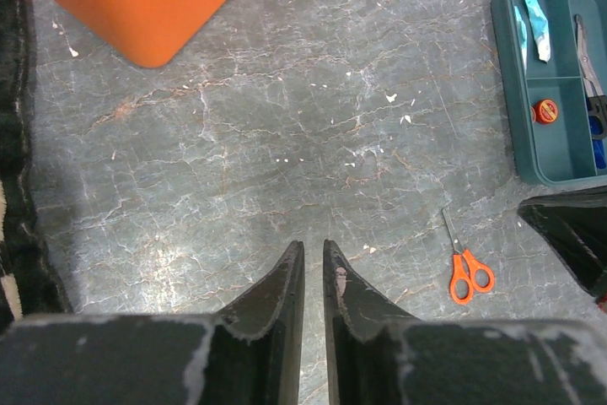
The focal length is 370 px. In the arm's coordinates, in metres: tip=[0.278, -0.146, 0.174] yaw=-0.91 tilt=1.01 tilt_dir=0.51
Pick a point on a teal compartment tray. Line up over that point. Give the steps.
Teal compartment tray: pixel (554, 155)
Where the gripper would land: (269, 246)
Offset right in the image ~ 0.301 m
Offset up in the image ~ 0.092 m
Image right, in the arm's axes = (cos(yaw), sin(yaw)) = (cos(-0.91), sin(-0.91)) = (0.614, -0.790)
Image up, in the arm's axes = (-sin(yaw), cos(yaw)) = (0.790, 0.614)
Move = offset right * image right + offset up * image up = 0.301 * (0.614, -0.790) + 0.092 * (0.790, 0.614) = (0.257, -0.181) m
New position = tip + move = (0.278, -0.146) + (0.257, -0.181) = (0.535, -0.327) m
Distance to move = sqrt(0.257**2 + (-0.181)**2) = 0.314 m
Lined up before moving (within 0.02 m)? 0.314 >= 0.02, so no
